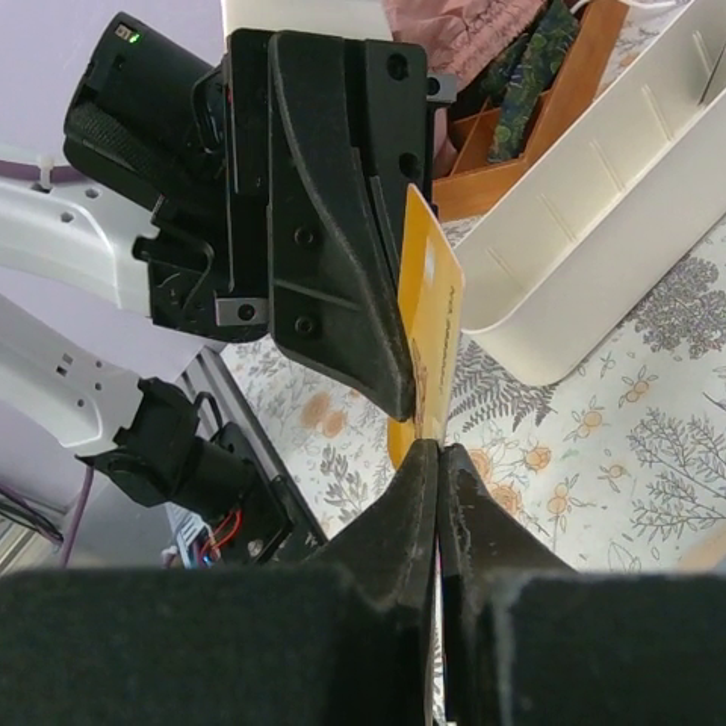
Question: Moving sideways at a steady speed, the white tray at 632,192 would exit the picture quickest by heading which way, right or left?
Answer: Right

Question: Which side edge of the frame is the white tray at 632,192 farthest from: right or left?
Answer: Left

